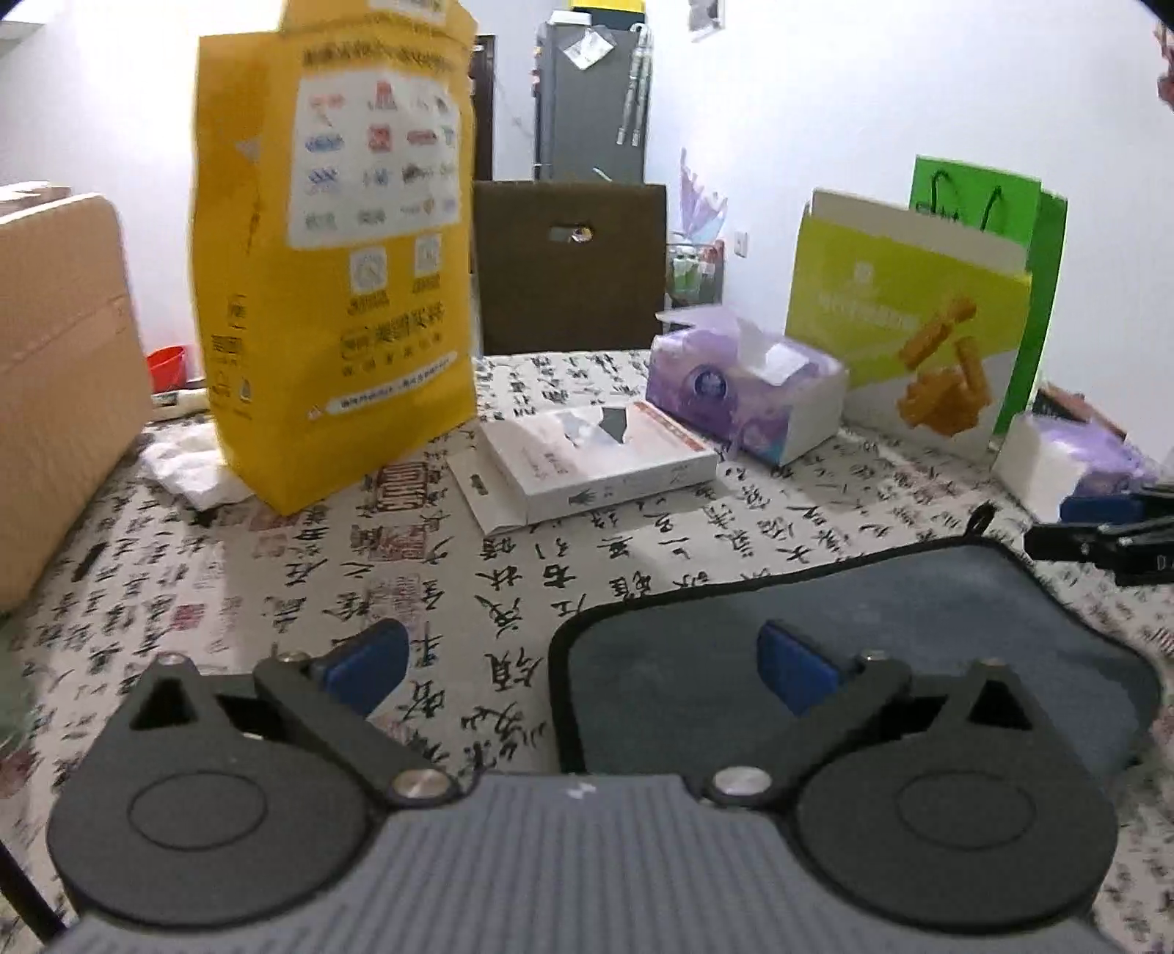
Which is the closer of the two, the yellow bag at (332, 124) or the white box at (552, 465)?
Options: the white box | the yellow bag

the yellow bag

I'm curious how long the white box at (552, 465) is.
Options: 3.9 cm | 15.3 cm | 7.7 cm

15.3 cm

The tissue box at (764, 392) — depth?
Options: 20.8 cm | 35.2 cm

35.2 cm

